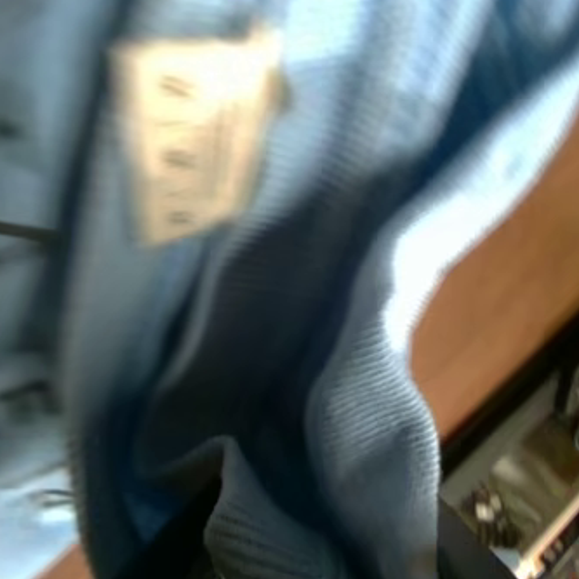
To center on the grey garment at <239, 327>, the arm must translate left.
To point straight at the grey garment at <239, 327>, the robot's hand shifts in its camera picture up.
The forward distance from the fingertips along the approach axis to the grey garment at <239, 327> is 4.0 centimeters.
